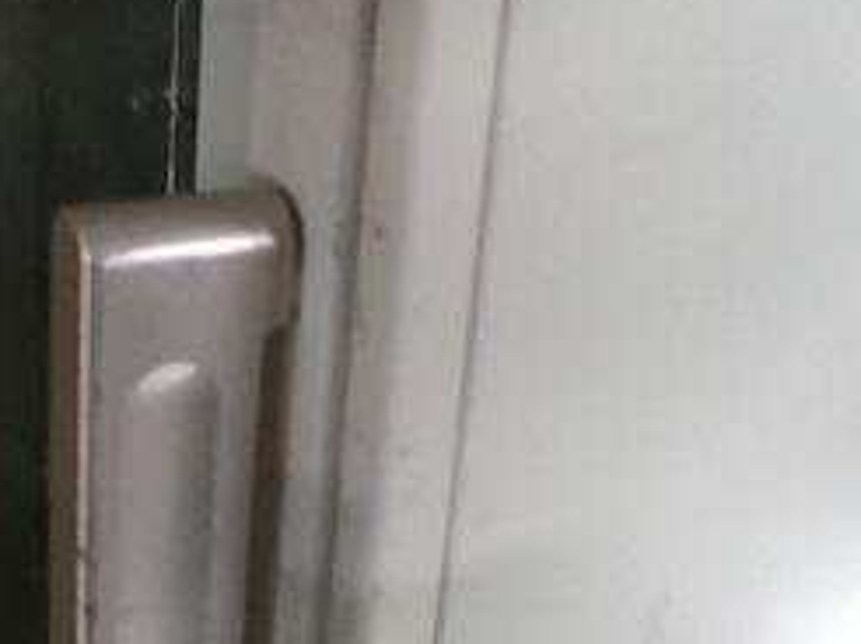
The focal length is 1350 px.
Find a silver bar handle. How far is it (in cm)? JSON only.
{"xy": [173, 288], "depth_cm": 15.2}
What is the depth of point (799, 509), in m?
0.20
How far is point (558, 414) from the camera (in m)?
0.17
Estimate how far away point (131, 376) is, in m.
0.15
